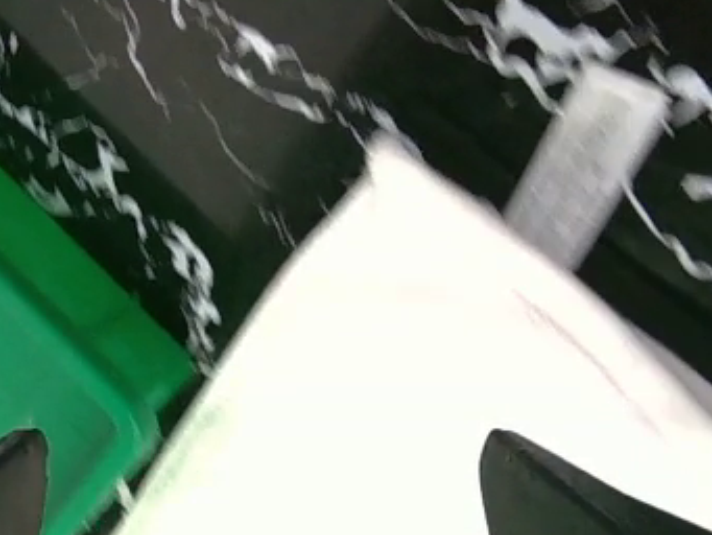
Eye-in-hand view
Guess how far the spot at pixel (x=216, y=274) is from the lens.
A) 704 millimetres
B) 330 millimetres
Answer:
B
is the spot at pixel (x=103, y=262) further away than 180 millimetres from cam
A) No
B) Yes
Answer:
B
I'd like the distance from the camera to the spot at pixel (x=504, y=274).
A) 1180 millimetres
B) 272 millimetres
C) 131 millimetres
D) 567 millimetres
Answer:
B
